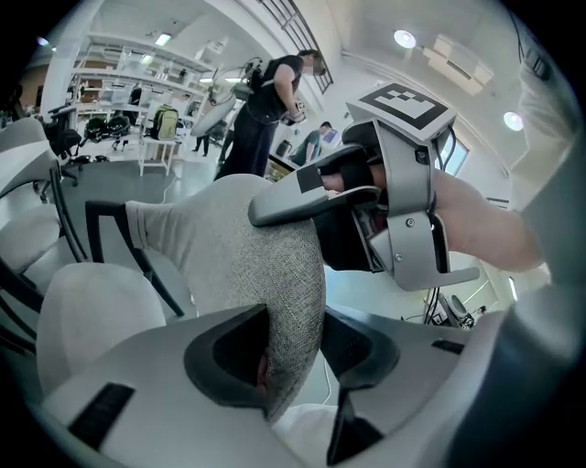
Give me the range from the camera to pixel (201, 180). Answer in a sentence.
That's 1.7m.

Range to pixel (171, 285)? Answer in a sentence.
It's about 0.6m away.

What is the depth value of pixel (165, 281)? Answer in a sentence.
I'd say 0.6m.

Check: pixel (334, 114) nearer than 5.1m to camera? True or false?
true

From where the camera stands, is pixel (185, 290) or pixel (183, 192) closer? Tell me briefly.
Should be pixel (185, 290).

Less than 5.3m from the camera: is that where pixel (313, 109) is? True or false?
true

